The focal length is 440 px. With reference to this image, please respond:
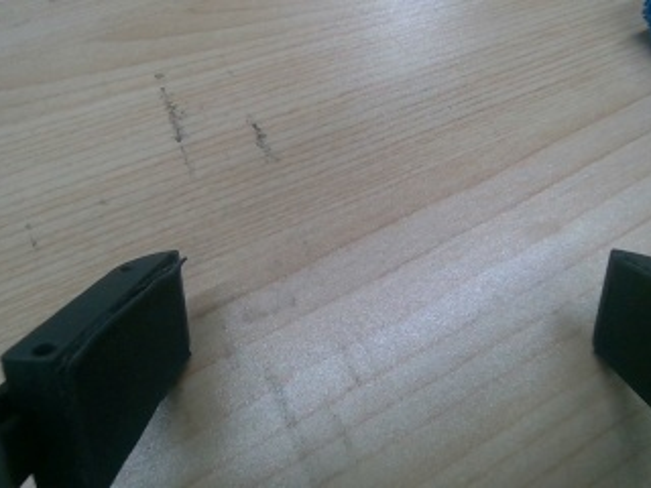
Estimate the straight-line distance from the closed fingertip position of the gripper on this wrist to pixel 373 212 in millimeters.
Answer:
16

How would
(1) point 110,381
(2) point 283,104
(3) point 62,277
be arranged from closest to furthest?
1. (1) point 110,381
2. (3) point 62,277
3. (2) point 283,104

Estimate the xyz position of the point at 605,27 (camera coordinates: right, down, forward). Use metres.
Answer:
(0.092, -0.071, 0.141)

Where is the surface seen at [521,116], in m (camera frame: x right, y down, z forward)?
(0.057, -0.037, 0.125)

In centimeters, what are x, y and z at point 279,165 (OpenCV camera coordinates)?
(-1.2, -2.1, 12.1)

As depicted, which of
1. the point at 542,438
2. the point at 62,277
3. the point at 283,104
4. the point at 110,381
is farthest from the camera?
the point at 283,104

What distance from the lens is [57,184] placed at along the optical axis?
0.400 feet

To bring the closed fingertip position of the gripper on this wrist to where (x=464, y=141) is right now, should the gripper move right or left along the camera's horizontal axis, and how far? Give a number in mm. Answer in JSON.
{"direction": "right", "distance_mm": 25}

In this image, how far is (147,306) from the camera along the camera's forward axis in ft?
0.24

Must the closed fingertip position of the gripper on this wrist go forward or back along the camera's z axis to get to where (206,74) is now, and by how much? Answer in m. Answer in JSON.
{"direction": "forward", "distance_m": 0.025}

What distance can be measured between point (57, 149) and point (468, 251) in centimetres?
11.6

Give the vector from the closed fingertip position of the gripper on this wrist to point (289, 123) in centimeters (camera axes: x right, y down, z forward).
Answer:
(-2.4, -4.2, 1.5)

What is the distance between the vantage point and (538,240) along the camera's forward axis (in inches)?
4.23

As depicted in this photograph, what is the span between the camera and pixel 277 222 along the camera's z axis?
113 mm

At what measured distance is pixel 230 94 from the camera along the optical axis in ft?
0.44

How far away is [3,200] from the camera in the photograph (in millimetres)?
120

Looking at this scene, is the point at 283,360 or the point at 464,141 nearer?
the point at 283,360

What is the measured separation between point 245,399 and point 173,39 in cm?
11.8

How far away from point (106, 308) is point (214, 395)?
38mm

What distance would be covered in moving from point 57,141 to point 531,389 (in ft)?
0.46

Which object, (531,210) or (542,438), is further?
(531,210)

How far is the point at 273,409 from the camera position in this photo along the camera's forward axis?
0.305 ft

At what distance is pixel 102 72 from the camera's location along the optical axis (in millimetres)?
141

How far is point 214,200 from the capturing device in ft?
0.39

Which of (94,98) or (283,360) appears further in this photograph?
(94,98)

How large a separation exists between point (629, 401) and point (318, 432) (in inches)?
2.59
